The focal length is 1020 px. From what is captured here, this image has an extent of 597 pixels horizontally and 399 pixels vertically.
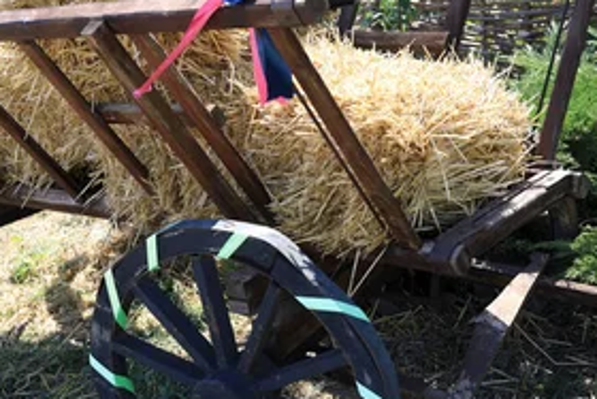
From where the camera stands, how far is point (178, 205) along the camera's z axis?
297 centimetres

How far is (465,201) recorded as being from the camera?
2.69 m

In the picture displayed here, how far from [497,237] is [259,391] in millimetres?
725

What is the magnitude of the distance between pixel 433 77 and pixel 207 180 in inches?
27.5

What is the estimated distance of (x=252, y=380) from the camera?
2.51m

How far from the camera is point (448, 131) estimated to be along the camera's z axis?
105 inches

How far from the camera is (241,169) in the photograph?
2.60 metres

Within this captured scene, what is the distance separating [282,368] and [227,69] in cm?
92

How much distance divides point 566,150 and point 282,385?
55.9 inches

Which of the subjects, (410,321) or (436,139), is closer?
(436,139)

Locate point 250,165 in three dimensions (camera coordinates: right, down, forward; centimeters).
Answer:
(-13, -9, 276)

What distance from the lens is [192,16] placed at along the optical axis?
214 cm

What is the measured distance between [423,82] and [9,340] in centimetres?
213

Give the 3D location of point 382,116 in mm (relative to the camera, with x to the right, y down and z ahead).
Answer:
(214, -212, 2593)

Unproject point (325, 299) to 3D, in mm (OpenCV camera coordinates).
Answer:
(59, 223, 2283)

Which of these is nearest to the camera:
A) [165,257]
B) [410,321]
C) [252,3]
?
[252,3]

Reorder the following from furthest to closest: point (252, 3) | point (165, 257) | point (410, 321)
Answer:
point (410, 321) → point (165, 257) → point (252, 3)

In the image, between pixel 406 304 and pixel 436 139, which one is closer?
pixel 436 139

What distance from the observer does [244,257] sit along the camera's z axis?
7.82 feet

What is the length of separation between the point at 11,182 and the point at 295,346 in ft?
4.70

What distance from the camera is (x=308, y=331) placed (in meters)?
2.63

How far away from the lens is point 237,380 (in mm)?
2518

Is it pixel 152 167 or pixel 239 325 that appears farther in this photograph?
pixel 239 325
